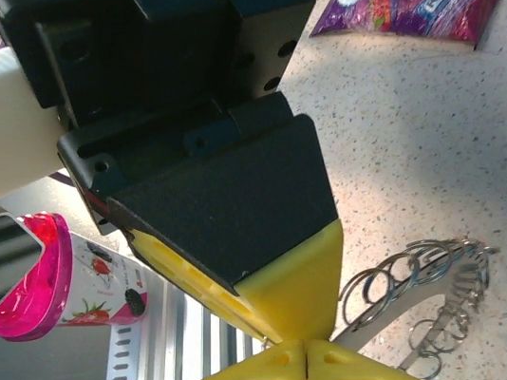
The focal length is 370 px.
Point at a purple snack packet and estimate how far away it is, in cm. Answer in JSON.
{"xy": [439, 13], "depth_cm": 29.9}
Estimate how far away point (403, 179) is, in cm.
29.0
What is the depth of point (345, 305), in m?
0.270
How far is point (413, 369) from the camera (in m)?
0.243
